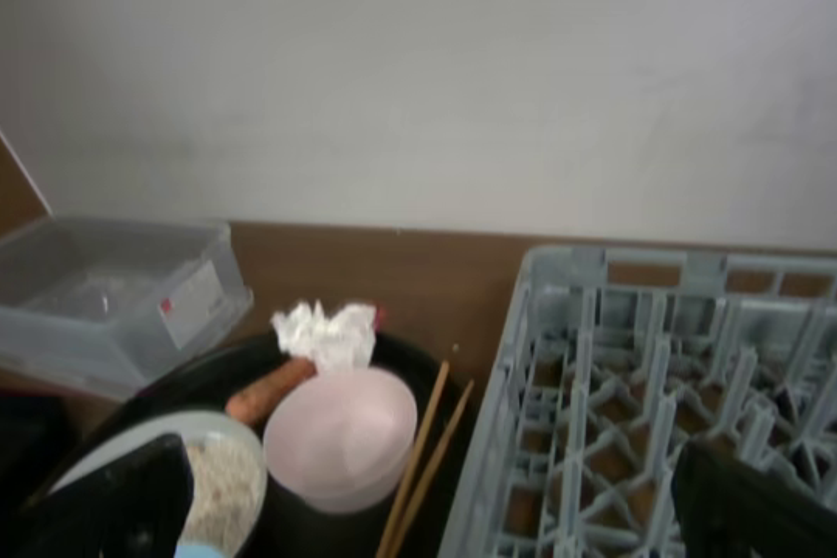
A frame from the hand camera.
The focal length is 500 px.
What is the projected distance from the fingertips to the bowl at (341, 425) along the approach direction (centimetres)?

27 cm

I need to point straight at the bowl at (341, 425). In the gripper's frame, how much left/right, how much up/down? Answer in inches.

3 in left; 9 in down

